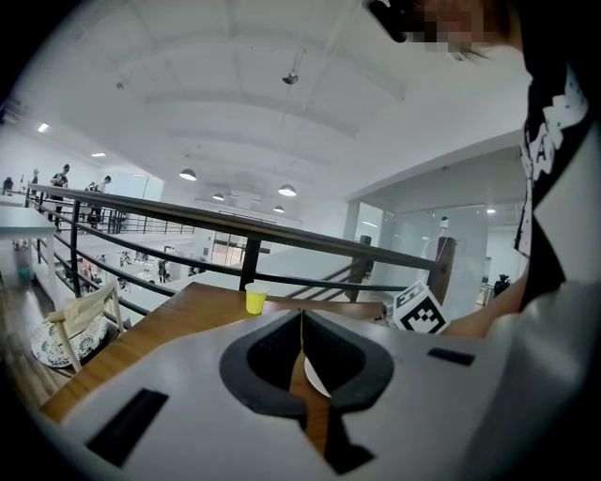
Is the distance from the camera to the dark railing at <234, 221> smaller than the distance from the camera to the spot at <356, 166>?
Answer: Yep.
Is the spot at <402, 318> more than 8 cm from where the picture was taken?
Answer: Yep.
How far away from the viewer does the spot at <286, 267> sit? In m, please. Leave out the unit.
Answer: 2.061
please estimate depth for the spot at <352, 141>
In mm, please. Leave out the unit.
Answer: 2881
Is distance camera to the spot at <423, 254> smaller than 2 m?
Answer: Nope.
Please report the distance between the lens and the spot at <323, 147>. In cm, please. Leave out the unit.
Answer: 329.9
